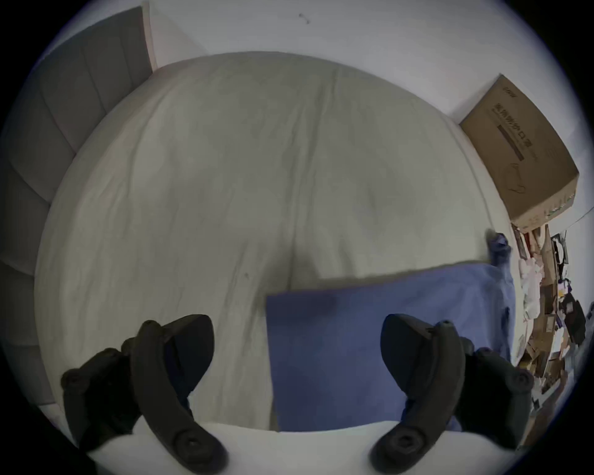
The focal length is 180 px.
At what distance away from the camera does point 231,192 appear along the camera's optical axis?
0.531 feet

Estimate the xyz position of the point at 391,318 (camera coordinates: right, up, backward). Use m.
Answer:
(0.056, -0.047, -0.088)

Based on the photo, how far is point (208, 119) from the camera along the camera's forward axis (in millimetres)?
196

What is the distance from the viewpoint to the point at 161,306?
0.375 feet

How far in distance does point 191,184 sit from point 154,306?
126mm

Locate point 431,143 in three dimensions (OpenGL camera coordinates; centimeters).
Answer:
(31.5, 22.2, -29.5)

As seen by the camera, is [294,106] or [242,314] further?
[294,106]

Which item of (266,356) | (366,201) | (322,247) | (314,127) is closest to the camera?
(266,356)

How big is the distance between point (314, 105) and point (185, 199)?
0.828 ft

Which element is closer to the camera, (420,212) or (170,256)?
(170,256)

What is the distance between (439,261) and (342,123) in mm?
248

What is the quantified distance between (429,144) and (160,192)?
19.76 inches

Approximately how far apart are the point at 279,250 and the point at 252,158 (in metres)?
0.111

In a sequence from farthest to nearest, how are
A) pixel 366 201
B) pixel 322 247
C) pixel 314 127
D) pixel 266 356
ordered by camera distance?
pixel 314 127 > pixel 366 201 > pixel 322 247 > pixel 266 356

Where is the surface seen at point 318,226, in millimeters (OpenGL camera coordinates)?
(20, 11, -165)

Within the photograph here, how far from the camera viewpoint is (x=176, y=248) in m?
0.134

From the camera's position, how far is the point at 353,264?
15.8cm

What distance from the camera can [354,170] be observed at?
20.1 cm

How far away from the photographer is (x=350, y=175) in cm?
19.6

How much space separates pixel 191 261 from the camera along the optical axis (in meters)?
0.133

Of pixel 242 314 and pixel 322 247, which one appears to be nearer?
pixel 242 314

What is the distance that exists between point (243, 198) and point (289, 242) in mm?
62

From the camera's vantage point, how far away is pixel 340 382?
0.380ft
